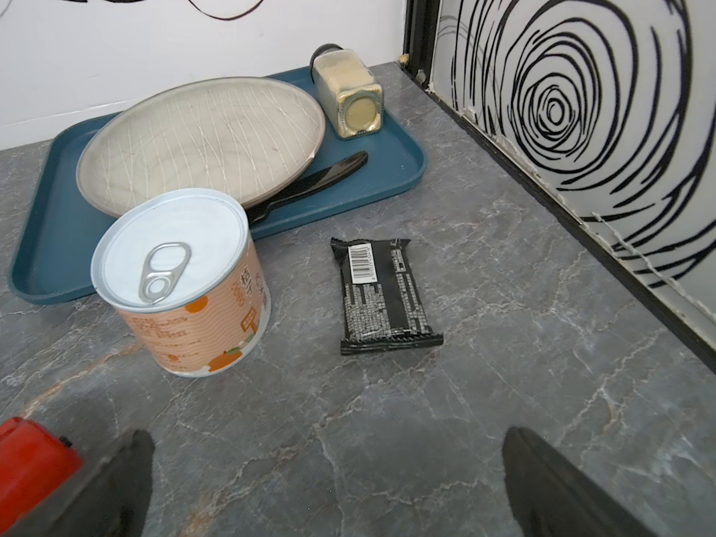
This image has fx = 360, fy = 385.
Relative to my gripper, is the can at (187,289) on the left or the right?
left
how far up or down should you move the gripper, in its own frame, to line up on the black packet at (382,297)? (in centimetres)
3.1 centimetres down
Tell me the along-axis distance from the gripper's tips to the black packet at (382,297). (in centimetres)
10.9 centimetres
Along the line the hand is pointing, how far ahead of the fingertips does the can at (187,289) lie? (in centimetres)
7.3 centimetres
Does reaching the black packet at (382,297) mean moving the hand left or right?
right
